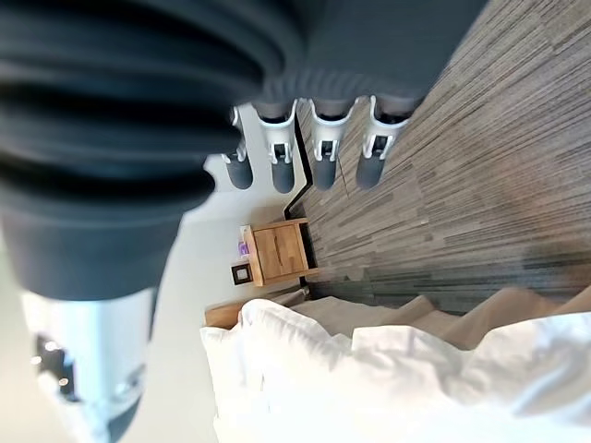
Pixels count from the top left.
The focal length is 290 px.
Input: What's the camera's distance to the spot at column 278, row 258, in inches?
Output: It's roughly 67.3 in from the lens.
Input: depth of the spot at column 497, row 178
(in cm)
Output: Estimated at 71.9 cm.
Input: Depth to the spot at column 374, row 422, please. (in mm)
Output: That's 382 mm.
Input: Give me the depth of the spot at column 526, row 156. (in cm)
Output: Depth: 65.1 cm.
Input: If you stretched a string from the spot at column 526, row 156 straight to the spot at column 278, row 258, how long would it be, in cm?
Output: Approximately 124.2 cm.
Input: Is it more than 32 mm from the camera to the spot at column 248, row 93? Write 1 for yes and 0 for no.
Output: 1
